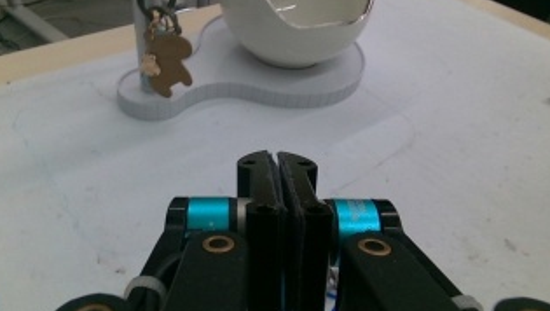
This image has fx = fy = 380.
For this image, determine the depth of the spot at pixel (41,161). (Unit: centimeters) 25.0 centimetres
Estimate depth: the spot at pixel (275,198). (Unit: centimeters) 8.9 centimetres
distance from camera to the egg-shaped white bowl at (297,11) (centimeters)? 40.1 centimetres
Judging by depth only, is the spot at pixel (68,37) nearer to the viewer than the spot at pixel (467,210)? no
The spot at pixel (77,135) — depth (centimeters)? 27.4 centimetres
Of the spot at pixel (501,107) and the spot at pixel (86,207), which has the smaller depth? the spot at pixel (86,207)
